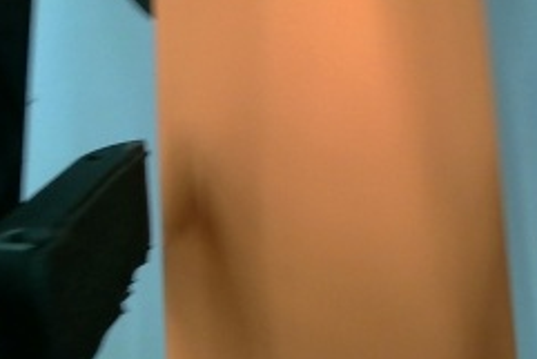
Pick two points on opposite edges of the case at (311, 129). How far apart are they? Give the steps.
Actual span ≈ 6.7 cm
Edge pixels: (162, 136), (494, 122)
Apparent span = √((494 − 162)² + (136 − 122)²) = 332 px
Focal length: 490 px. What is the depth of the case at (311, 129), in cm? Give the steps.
Depth = focal length × actual span ÷ apparent span = 490 × 6.7 ÷ 332 = 9.9 cm
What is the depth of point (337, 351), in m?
0.093
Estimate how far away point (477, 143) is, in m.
0.098
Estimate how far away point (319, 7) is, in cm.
11.1
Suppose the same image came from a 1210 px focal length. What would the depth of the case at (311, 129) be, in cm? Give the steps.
Depth = focal length × actual span ÷ apparent span = 1210 × 6.7 ÷ 332 = 24.4 cm
